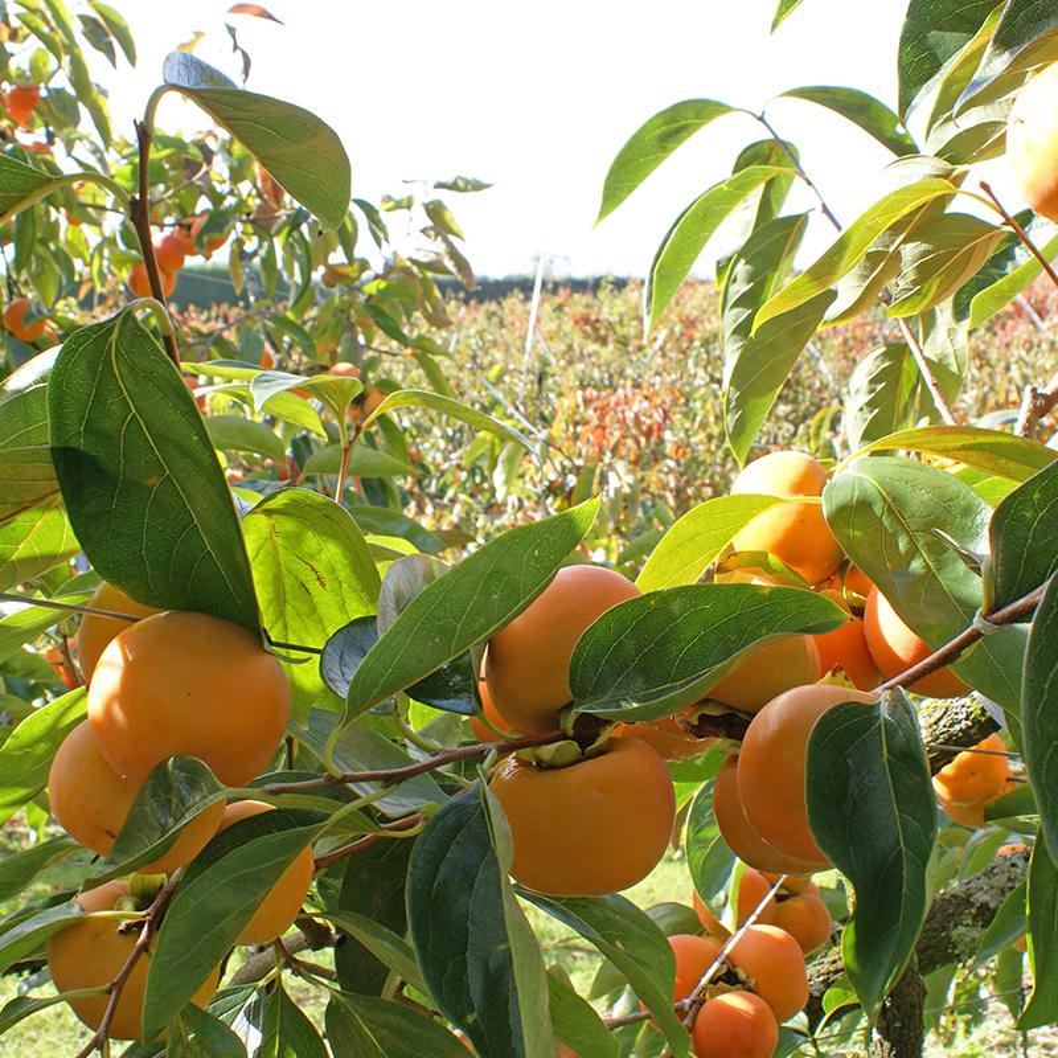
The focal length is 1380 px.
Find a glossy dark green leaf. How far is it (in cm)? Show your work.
Position in the image: (874, 832)
Edges: (861, 702), (874, 1017)
Span in the image = √((874 − 861)² + (1017 − 702)²) = 315 px
Real span ≈ 11.1 cm
Distance from the camera = focal length × real span / span in the image = 1380 × 11.1 / 315 = 48.6 cm
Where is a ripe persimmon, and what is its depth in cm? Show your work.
Position in the image: (189, 697)
Edges: (89, 687), (287, 708)
Span in the image = √((287 − 89)² + (708 − 687)²) = 199 px
Real span ≈ 7.6 cm
Distance from the camera = focal length × real span / span in the image = 1380 × 7.6 / 199 = 52.7 cm
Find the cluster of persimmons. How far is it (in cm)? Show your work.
Position in the image: (119, 753)
Edges: (115, 1038), (191, 614)
Span in the image = √((191 − 115)² + (1038 − 614)²) = 431 px
Real span ≈ 16.7 cm
Distance from the camera = focal length × real span / span in the image = 1380 × 16.7 / 431 = 53.5 cm
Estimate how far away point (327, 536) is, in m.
0.633
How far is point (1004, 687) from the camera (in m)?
0.537
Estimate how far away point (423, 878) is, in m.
0.504
